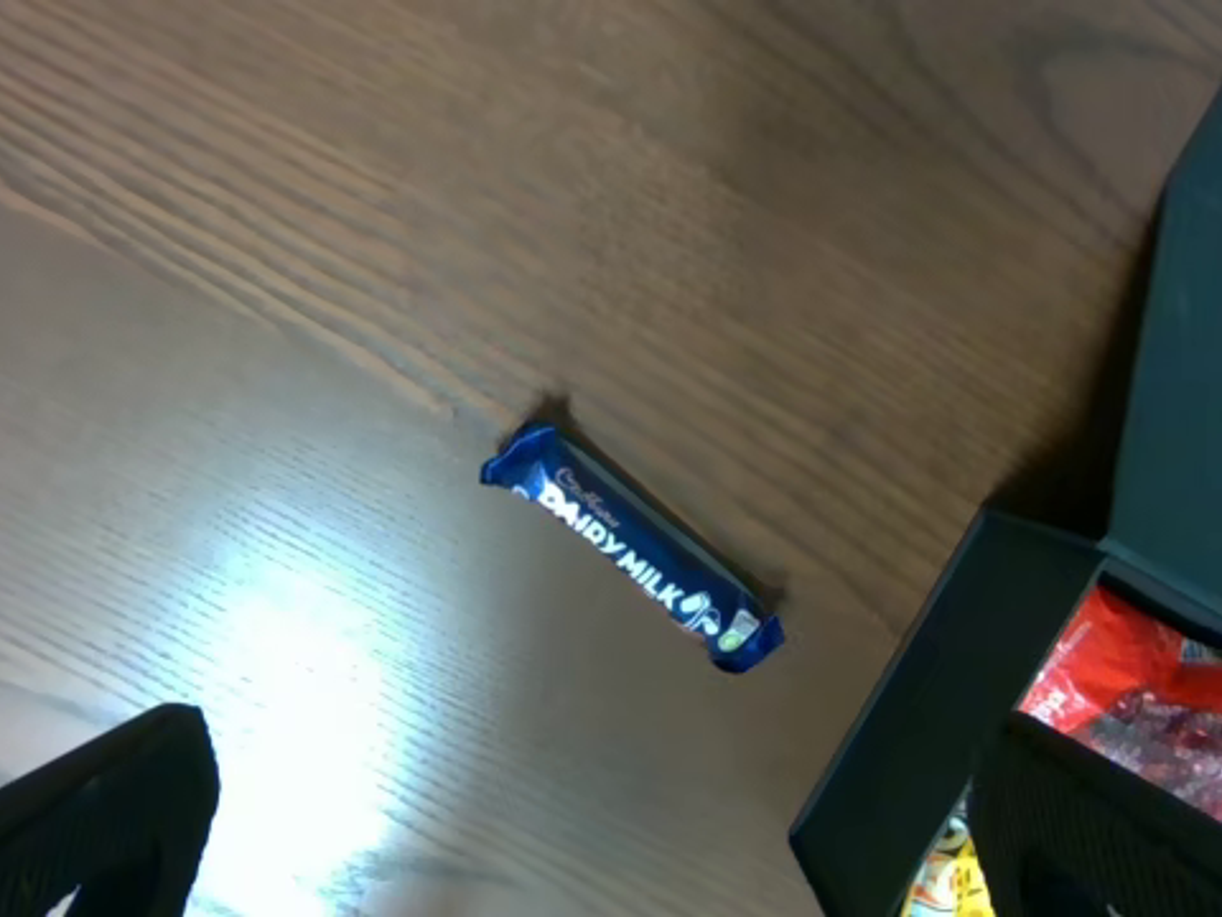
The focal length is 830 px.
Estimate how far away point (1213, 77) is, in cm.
35.4
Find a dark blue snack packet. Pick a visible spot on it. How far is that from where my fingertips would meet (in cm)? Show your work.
Where the fingertips would meet: pixel (577, 753), depth ≈ 9.5 cm
Dark blue snack packet: pixel (543, 467), depth ≈ 33.2 cm
Ahead = object depth - fingertip depth = 33.2 - 9.5 = 23.7 cm
Right of the fingertips ≈ -1.6 cm
Down from the fingertips ≈ -3.1 cm
Total distance = √(ahead² + right² + down²) = √(23.7² + (-1.6)² + (-3.1)²) = 24.0 cm
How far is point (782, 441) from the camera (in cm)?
36.3
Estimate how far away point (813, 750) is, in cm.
38.4
